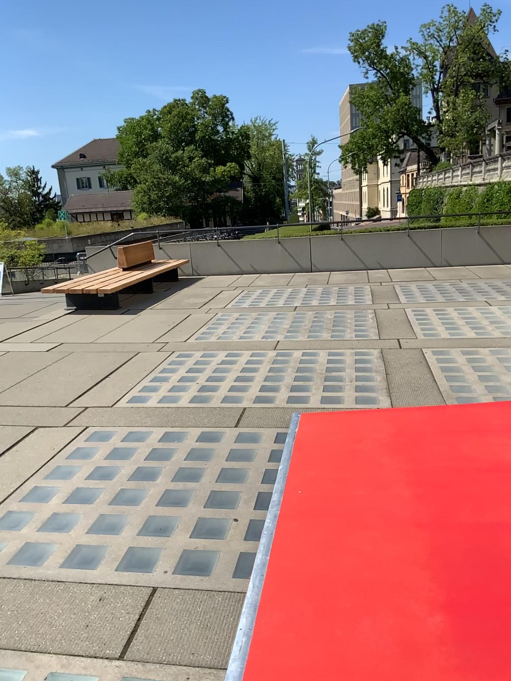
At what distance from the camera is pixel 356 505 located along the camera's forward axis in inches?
109

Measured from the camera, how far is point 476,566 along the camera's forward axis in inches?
87.6

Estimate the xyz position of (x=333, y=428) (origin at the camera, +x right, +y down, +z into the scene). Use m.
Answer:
(0.52, 0.64, 3.79)

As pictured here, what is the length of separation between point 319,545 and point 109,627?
0.92 metres

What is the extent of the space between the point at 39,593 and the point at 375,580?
137cm

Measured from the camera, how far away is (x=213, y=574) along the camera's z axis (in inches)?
96.1

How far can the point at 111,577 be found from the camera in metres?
2.39

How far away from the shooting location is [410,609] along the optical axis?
2.05 metres

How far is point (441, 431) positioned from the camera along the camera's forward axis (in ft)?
11.3

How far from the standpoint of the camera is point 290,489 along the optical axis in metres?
3.03

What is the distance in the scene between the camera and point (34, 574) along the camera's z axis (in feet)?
7.93

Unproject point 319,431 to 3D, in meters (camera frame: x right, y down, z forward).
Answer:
(0.43, 0.65, 3.77)

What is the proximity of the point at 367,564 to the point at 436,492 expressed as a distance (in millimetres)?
653

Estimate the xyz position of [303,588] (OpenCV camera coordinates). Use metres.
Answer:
(0.19, 1.00, 2.23)

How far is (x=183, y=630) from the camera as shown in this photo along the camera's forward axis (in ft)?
6.99
